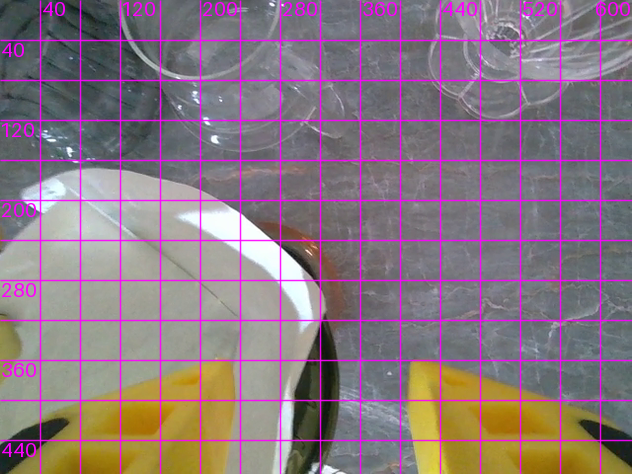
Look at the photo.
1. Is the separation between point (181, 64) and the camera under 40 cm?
Yes.
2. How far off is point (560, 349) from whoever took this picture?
Approximately 25.5 cm.
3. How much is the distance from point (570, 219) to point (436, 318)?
Just about 11.0 cm.
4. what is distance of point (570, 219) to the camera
I'd say 25.5 cm.
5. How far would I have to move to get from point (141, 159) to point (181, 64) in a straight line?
Looks like 7.3 cm.
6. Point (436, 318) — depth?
Approximately 26.1 cm.
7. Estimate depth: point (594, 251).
About 25.4 cm from the camera.
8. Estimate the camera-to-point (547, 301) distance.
Maybe 25.6 cm.
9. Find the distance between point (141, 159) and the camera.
It's about 27.7 cm away.
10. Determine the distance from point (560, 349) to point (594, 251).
About 6.9 cm.
